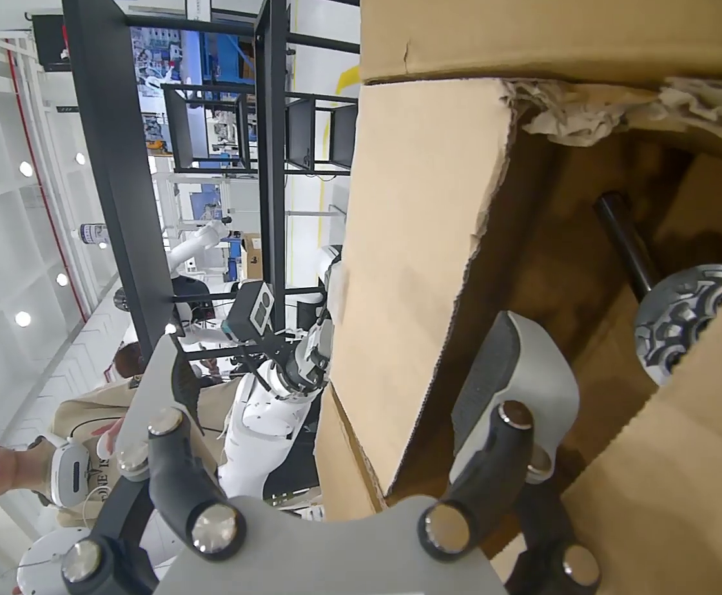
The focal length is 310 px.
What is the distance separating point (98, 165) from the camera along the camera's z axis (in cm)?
51.2

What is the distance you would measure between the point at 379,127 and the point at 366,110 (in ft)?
0.066

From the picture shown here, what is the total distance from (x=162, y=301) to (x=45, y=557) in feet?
1.833

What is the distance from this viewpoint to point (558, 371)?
0.253 feet

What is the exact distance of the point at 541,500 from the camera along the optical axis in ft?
0.248

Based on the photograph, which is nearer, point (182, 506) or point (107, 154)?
point (182, 506)

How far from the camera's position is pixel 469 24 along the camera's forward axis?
0.306ft

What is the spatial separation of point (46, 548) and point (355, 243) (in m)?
0.610

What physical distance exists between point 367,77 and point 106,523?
0.652 feet

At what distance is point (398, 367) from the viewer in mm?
172

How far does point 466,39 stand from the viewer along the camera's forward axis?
95 mm

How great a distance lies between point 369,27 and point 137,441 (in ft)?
0.631

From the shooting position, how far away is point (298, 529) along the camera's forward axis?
0.190ft

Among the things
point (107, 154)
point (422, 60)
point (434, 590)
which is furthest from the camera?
point (107, 154)

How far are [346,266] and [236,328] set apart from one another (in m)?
0.165

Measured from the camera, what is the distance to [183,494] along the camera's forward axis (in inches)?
2.40

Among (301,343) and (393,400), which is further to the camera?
(301,343)

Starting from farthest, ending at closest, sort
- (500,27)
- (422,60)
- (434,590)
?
1. (422,60)
2. (500,27)
3. (434,590)

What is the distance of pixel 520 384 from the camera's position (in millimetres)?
73

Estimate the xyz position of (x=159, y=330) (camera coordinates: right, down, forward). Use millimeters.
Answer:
(-504, 84, 748)

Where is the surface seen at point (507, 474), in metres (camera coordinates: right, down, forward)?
(0.029, 0.035, 0.062)

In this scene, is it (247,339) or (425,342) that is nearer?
(425,342)

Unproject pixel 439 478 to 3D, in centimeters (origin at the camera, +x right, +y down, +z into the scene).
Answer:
(5.2, 12.4, 21.2)
